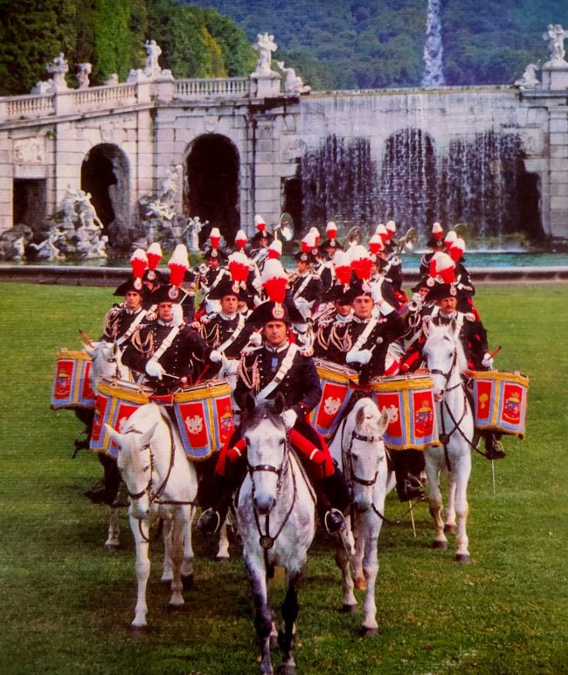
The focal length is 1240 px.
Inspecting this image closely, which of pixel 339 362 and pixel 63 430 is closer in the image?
pixel 339 362

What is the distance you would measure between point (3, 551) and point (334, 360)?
139 inches

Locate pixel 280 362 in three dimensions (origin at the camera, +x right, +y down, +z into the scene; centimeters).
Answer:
(-2, 18, 923)

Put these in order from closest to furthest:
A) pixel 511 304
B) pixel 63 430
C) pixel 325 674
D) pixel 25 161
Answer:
pixel 325 674 → pixel 63 430 → pixel 511 304 → pixel 25 161

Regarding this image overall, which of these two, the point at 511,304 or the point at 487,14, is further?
the point at 487,14

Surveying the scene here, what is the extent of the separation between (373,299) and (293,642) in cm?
436

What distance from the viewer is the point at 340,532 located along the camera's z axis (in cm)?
938

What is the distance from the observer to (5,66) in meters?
41.4

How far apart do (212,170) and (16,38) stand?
8428 millimetres

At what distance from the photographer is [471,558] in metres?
11.1

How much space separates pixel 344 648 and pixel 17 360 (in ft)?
48.5

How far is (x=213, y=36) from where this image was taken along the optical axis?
47688 mm

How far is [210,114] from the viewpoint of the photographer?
144 ft

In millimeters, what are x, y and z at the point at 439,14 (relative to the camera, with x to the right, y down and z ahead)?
(5494, -11436, 44062)

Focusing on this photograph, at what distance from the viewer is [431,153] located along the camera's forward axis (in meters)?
43.2

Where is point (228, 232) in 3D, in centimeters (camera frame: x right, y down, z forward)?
(-198, -375, 4428)

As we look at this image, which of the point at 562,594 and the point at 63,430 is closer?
the point at 562,594

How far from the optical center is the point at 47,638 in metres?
9.15

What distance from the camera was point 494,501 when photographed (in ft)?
43.9

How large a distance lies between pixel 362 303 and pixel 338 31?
3322 centimetres

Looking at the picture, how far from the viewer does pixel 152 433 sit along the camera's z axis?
9.21 meters

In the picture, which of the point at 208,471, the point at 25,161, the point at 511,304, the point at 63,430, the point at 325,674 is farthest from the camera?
the point at 25,161

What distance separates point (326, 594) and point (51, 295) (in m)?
20.0
